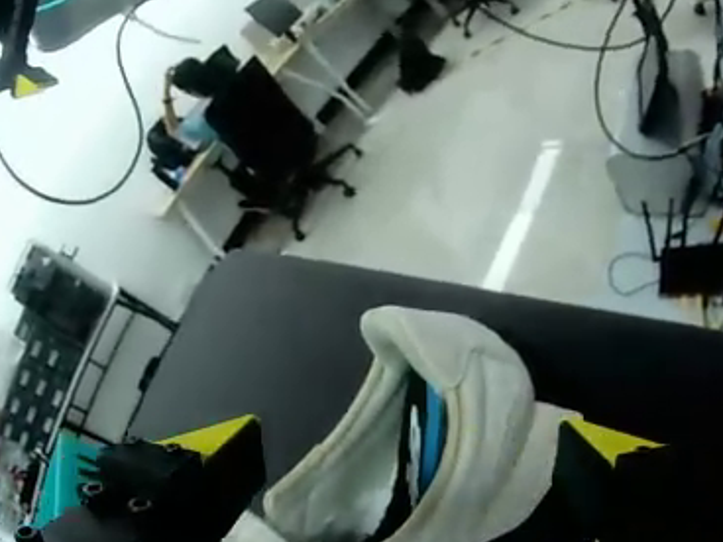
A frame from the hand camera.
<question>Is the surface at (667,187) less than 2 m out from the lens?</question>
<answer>Yep</answer>
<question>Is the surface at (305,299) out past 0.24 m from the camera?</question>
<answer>Yep</answer>
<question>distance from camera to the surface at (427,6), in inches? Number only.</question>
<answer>132.9</answer>
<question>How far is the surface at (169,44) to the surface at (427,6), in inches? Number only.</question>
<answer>93.8</answer>
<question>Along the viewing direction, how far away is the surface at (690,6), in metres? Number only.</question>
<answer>1.182</answer>
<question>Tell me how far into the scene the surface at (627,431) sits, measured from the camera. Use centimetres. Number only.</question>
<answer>17.0</answer>
